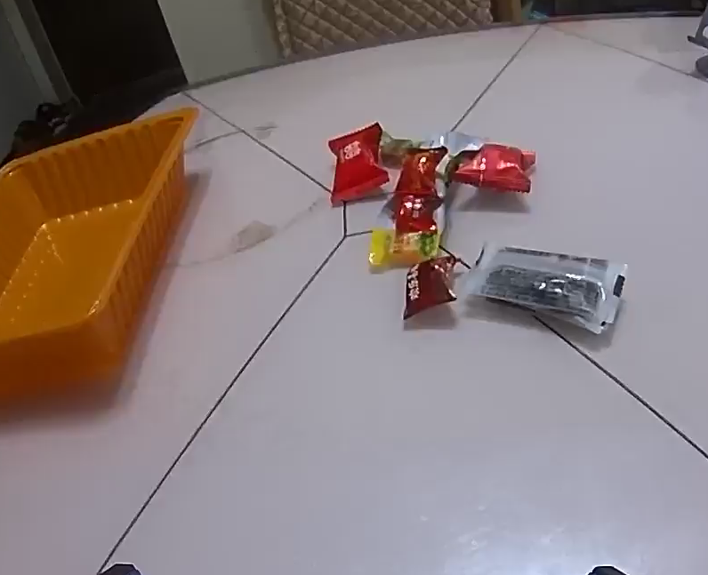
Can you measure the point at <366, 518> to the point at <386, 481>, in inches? The distance is about 0.9 in.
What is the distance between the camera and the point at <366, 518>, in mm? I'd say 305 mm.
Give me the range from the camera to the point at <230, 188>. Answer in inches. I'd estimate 22.6 in.
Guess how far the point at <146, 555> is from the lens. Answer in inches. Close to 12.3 in.
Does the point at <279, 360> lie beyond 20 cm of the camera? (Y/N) Y
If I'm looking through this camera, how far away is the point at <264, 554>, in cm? Estimated at 30.0 cm.
